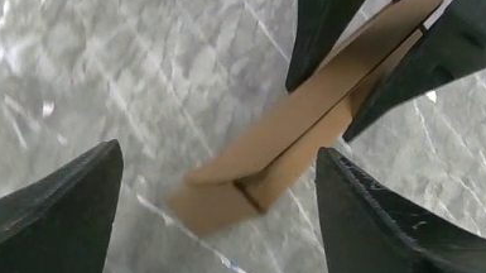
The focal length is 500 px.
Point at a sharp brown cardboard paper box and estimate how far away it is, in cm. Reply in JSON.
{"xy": [236, 187], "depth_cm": 17.8}
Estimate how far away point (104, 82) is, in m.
0.271
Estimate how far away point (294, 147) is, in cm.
18.3
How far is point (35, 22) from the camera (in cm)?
27.3
